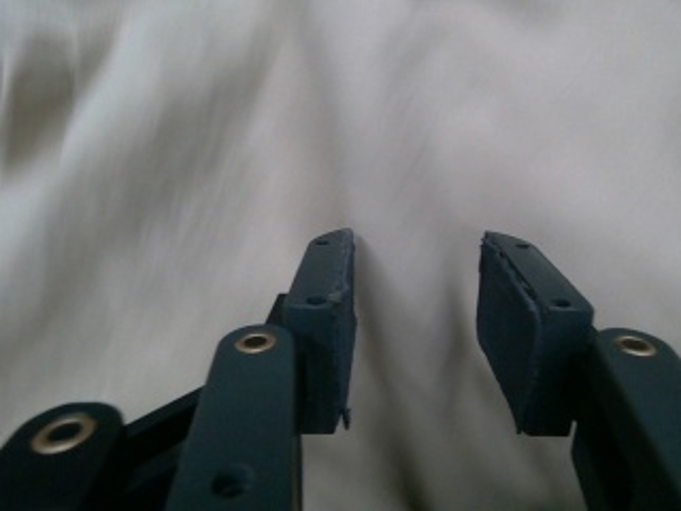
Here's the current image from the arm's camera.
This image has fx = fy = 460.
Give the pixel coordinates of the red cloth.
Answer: Not in this picture
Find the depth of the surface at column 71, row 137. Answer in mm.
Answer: 162 mm
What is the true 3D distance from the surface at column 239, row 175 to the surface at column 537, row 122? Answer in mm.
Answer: 103 mm
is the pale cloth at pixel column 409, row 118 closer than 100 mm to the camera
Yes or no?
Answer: No
